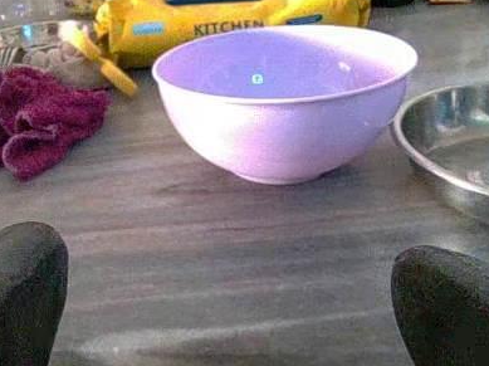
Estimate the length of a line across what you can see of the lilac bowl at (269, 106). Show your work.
True span: about 11.7 cm
Endpoints: (169, 116), (404, 93)
Span in the image = sqrt((404 - 169)^2 + (116 - 93)^2) = 236 px
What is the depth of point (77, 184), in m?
0.32
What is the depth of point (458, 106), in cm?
30.1
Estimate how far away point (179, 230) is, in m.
0.27
